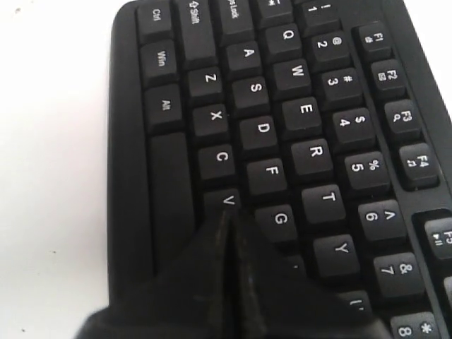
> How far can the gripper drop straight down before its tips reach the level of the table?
~1.1 inches
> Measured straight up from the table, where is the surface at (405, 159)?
~0.8 inches
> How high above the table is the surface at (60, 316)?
~0.0 inches
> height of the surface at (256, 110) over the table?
~0.7 inches
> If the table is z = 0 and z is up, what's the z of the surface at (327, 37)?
~0.7 inches
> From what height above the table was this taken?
~6.0 inches
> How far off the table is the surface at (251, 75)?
~0.7 inches
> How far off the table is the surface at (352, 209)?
~0.7 inches
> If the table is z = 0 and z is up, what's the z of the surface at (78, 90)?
~0.0 inches
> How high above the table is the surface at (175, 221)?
~0.7 inches
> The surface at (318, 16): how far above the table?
~0.7 inches
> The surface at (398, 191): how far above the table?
~0.7 inches
